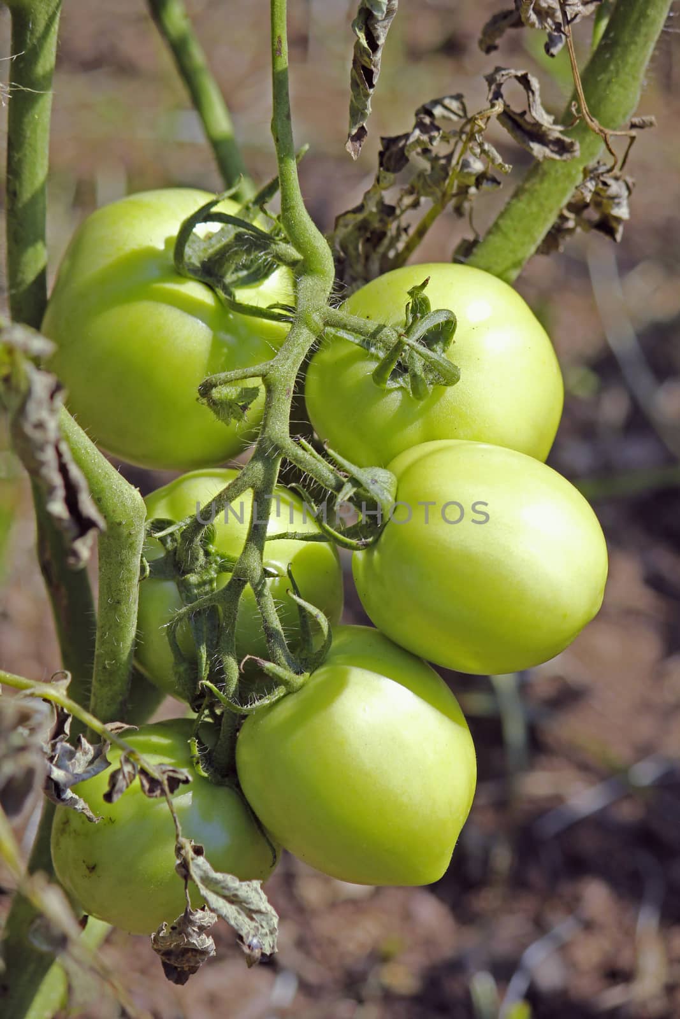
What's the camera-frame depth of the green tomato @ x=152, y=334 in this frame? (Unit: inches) Approximately 13.9 inches.
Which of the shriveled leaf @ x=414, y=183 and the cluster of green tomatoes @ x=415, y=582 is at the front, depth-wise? Should be the cluster of green tomatoes.
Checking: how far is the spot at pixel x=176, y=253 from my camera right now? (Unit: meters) 0.354 meters, roughly.
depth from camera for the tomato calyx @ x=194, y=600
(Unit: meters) 0.341 meters or so.
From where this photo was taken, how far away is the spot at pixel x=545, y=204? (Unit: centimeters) Maybe 38.7 centimeters.
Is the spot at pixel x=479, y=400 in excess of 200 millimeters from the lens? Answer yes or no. Yes.
